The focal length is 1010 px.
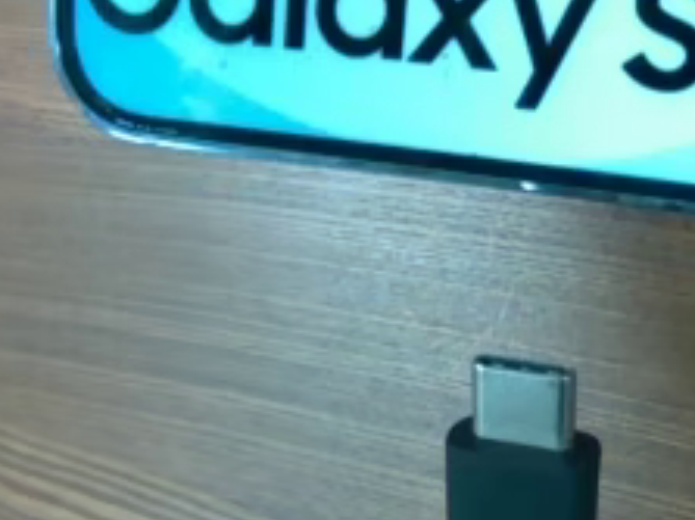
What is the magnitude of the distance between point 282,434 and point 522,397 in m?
0.28

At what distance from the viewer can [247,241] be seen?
367mm

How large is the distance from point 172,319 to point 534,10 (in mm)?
294

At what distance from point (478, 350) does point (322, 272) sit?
0.211 ft

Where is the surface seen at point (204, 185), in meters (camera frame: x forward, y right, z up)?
(0.382, -0.049, 0.026)

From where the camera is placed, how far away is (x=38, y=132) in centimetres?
43.1

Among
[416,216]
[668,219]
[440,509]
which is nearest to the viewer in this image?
[668,219]

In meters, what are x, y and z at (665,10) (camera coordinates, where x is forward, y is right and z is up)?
(0.094, 0.030, 0.024)

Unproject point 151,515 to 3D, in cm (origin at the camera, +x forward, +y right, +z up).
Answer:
(37.0, -6.8, -9.2)

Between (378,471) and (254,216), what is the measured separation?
0.10 m

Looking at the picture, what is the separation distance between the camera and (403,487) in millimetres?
318

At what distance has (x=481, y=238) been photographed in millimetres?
318

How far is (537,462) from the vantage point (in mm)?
76

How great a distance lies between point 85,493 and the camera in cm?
38.8

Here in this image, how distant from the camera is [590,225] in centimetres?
29.9

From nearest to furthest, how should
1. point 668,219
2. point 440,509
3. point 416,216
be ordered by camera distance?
point 668,219 → point 440,509 → point 416,216

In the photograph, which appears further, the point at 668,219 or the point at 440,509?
the point at 440,509

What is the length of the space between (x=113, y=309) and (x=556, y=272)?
0.574 feet

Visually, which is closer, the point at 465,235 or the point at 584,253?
the point at 584,253

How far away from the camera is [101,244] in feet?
1.32

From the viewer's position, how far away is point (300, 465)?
1.115 feet

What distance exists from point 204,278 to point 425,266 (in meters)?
0.09

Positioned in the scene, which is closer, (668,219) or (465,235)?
(668,219)
